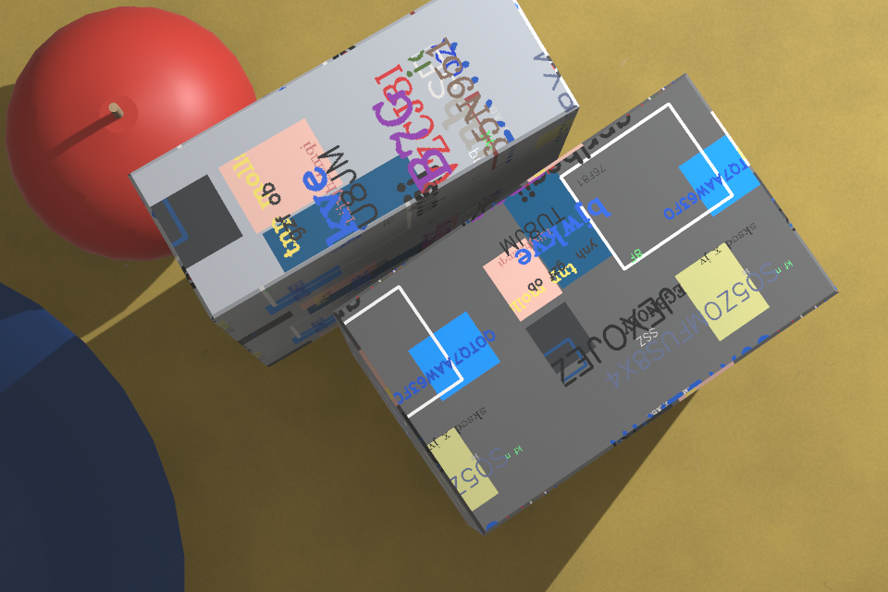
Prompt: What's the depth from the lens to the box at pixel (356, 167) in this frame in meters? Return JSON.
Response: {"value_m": 0.468}

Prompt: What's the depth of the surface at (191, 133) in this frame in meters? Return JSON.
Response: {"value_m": 0.589}

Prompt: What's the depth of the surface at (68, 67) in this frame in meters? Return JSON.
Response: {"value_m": 0.591}

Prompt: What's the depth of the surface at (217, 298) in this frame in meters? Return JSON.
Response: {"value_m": 0.465}

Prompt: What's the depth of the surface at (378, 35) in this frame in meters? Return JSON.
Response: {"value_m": 0.470}

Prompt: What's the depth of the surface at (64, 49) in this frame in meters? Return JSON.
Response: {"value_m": 0.595}

